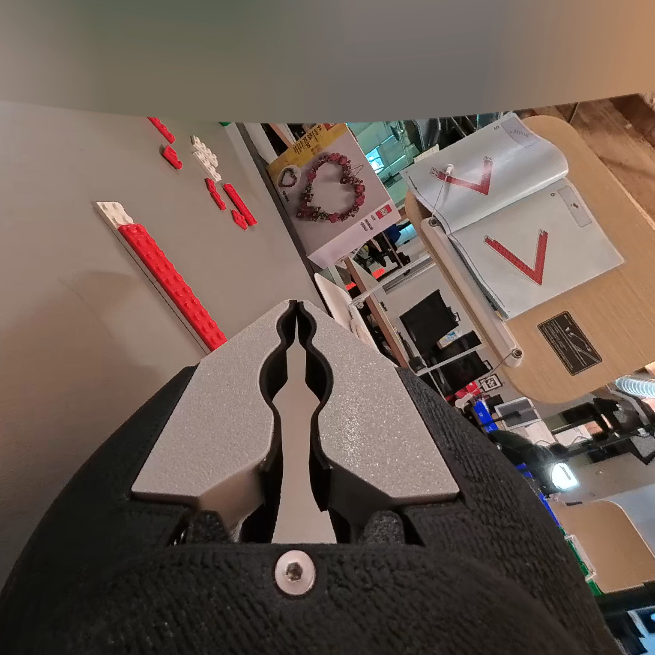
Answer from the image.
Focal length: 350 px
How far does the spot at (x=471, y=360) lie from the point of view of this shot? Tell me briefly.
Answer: The z-distance from the camera to the spot at (x=471, y=360) is 340 centimetres.
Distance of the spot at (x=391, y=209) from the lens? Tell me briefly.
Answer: The distance between the lens and the spot at (x=391, y=209) is 49 centimetres.
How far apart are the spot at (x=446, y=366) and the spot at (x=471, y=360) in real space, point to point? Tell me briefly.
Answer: The distance of the spot at (x=446, y=366) from the spot at (x=471, y=360) is about 25 centimetres.
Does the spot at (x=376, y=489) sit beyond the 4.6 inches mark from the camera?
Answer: no
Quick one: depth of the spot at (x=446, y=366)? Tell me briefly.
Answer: Relative to the camera, the spot at (x=446, y=366) sits at a depth of 353 centimetres.
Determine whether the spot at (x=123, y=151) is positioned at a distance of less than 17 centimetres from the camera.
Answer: no
